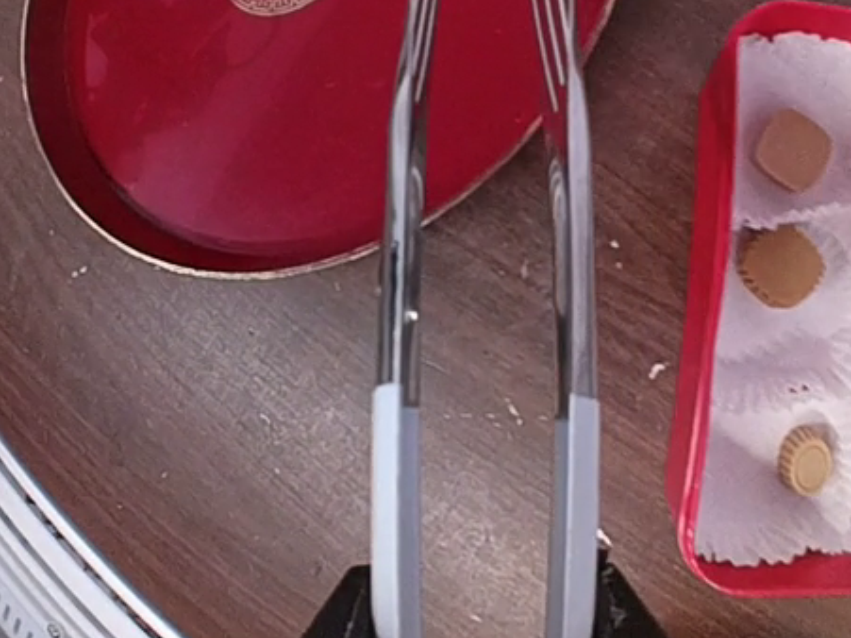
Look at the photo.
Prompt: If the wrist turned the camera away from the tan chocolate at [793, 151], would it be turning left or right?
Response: Left.

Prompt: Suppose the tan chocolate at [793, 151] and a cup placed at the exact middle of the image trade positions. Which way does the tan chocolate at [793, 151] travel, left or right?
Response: Left.

